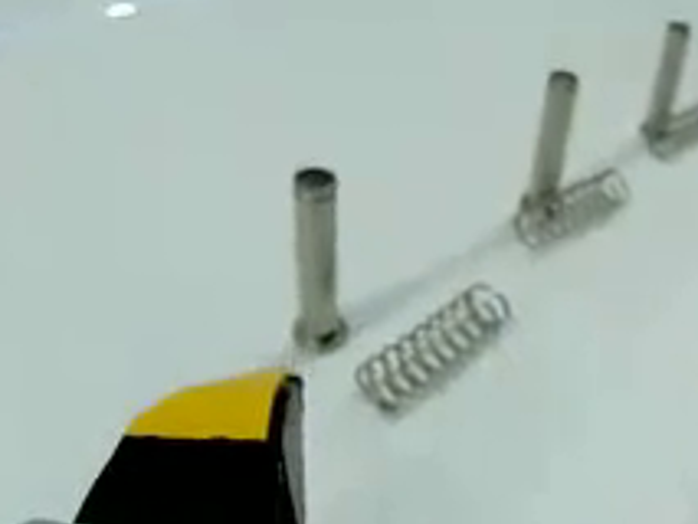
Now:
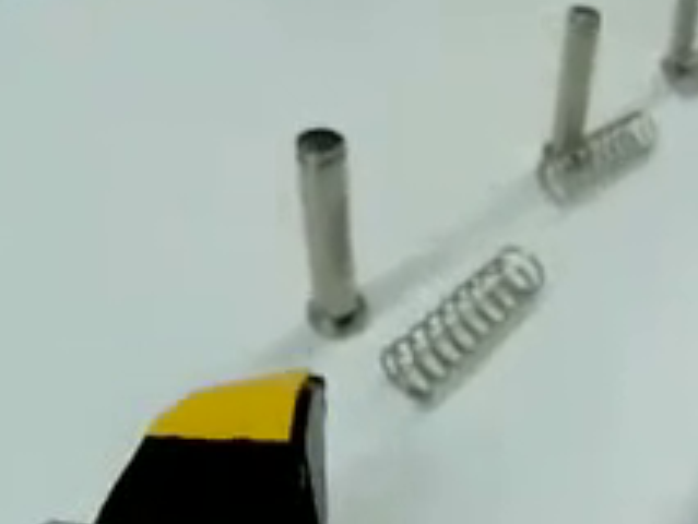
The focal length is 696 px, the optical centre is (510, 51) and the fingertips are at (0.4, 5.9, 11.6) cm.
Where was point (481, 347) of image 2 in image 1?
[450, 370]
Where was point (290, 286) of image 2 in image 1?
[282, 312]
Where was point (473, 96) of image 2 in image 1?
[460, 146]
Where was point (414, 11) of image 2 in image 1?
[412, 62]
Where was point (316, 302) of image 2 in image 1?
[302, 321]
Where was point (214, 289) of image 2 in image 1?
[211, 307]
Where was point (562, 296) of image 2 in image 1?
[531, 330]
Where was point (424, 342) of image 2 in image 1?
[396, 362]
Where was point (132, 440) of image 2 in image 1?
[113, 442]
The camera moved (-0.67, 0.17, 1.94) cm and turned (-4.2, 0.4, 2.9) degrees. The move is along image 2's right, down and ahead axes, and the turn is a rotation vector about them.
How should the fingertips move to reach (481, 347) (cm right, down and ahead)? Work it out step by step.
In image 1: (450, 370)
Lens distortion: too large to triangulate
Depth by eye ~ 17.0 cm
Right of the camera ~ -0.7 cm
Down from the camera ~ 7.7 cm
Offset = (right, down, depth) - fingertips = (-0.7, 7.7, 17.0) - (0.4, 5.9, 11.6) = (-1.1, 1.8, 5.4) cm
Would closing now pinch that exact spot? no
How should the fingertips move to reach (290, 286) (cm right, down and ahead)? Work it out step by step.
In image 1: (282, 312)
Lens distortion: too large to triangulate
Depth by eye ~ 18.2 cm
Right of the camera ~ -6.2 cm
Down from the camera ~ 6.7 cm
Offset = (right, down, depth) - fingertips = (-6.2, 6.7, 18.2) - (0.4, 5.9, 11.6) = (-6.6, 0.8, 6.6) cm
Would closing now pinch that exact spot? no
